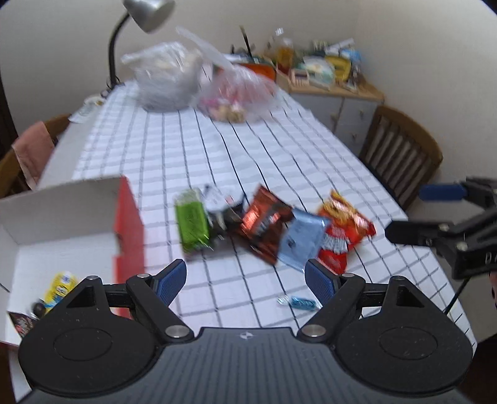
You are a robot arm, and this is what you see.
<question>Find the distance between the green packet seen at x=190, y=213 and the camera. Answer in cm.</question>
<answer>About 33.4 cm from the camera.</answer>
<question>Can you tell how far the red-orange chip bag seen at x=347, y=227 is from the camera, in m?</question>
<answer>Roughly 0.309 m from the viewpoint.</answer>
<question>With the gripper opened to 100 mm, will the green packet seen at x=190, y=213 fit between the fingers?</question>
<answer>yep</answer>
